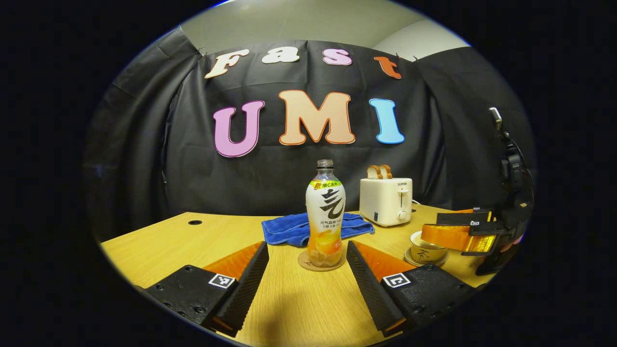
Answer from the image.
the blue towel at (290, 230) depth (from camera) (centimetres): 36.5
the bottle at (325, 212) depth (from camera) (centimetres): 20.7
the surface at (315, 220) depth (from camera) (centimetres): 21.4
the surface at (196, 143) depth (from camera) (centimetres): 59.4
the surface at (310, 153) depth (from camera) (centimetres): 65.1
